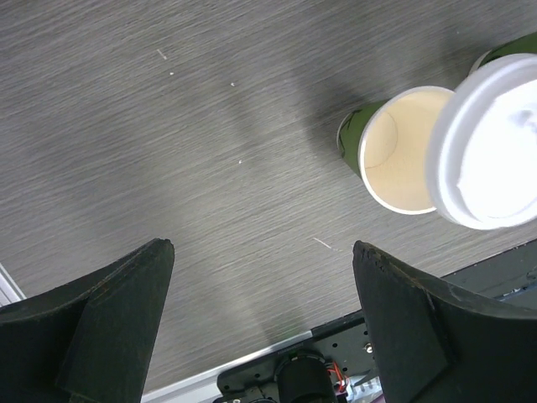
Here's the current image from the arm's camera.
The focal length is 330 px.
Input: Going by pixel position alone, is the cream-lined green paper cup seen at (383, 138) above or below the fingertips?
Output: above
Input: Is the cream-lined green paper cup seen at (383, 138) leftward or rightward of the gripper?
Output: right
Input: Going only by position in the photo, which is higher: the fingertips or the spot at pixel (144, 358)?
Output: the fingertips
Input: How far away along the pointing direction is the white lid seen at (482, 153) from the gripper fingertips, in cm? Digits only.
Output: 3.5
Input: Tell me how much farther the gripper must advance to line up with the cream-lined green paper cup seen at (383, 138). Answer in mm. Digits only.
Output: 176
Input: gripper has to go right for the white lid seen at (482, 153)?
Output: yes
